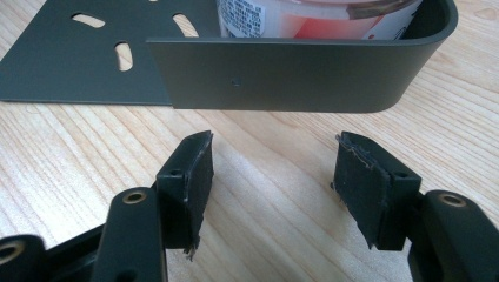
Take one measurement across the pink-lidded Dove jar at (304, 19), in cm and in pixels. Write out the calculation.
Actual size ~ 7.7 cm
Endpoints: (220, 19), (411, 19)
Apparent size = 411 - 220 = 191 px
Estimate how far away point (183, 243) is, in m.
0.069
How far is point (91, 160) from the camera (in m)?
0.114
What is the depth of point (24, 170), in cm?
11.2
